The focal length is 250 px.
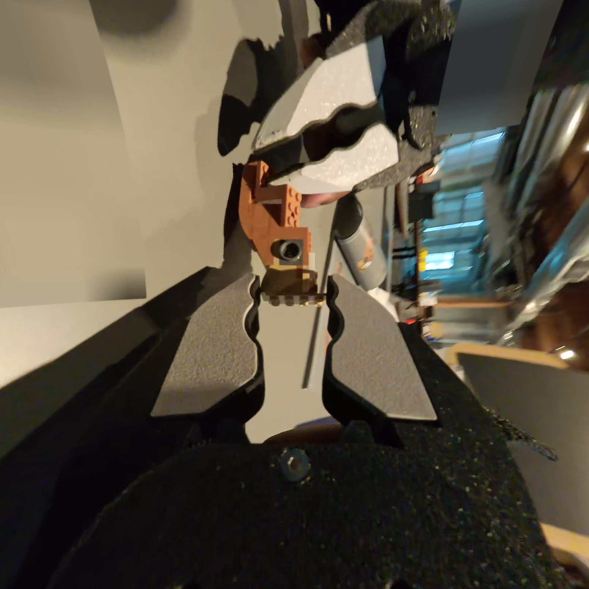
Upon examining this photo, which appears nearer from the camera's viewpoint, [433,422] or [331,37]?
[433,422]

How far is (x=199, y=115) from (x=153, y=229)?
75 mm

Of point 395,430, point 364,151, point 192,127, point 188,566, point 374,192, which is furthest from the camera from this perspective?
point 374,192

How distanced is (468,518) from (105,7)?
192 millimetres

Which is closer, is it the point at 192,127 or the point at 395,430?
the point at 395,430

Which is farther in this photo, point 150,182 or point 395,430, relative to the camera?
point 150,182

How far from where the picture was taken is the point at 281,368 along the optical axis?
7.96 inches

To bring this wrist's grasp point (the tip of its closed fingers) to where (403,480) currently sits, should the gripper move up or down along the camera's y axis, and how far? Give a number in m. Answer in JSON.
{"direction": "down", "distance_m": 0.045}

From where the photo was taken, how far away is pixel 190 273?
0.127 metres

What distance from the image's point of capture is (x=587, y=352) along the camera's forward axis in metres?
4.063

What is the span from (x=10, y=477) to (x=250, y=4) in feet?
0.944

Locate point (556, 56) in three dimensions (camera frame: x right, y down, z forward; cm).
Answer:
(12.0, -10.9, 11.3)

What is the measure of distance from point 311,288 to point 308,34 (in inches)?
12.34

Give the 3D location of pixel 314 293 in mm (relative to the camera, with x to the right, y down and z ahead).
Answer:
(11, -1, 130)

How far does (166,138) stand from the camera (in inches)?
4.65

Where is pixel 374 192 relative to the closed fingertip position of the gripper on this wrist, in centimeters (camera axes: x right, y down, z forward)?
(19.1, -23.4, 44.5)

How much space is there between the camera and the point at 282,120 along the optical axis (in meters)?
0.131

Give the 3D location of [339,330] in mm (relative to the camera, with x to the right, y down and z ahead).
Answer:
(17, 13, 90)

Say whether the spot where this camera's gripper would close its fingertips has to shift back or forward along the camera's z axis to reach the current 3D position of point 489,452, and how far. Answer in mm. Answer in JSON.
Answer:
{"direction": "back", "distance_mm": 88}

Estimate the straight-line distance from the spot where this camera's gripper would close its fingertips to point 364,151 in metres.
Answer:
0.093

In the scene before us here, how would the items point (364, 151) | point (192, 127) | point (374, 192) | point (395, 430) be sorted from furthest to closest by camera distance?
point (374, 192)
point (364, 151)
point (192, 127)
point (395, 430)

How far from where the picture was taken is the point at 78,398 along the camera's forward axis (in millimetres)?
86

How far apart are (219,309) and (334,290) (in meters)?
0.051

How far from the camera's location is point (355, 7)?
0.198 m

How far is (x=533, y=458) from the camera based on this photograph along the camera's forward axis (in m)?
0.463

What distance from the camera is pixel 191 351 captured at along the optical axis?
80 millimetres

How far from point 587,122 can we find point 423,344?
6402 mm
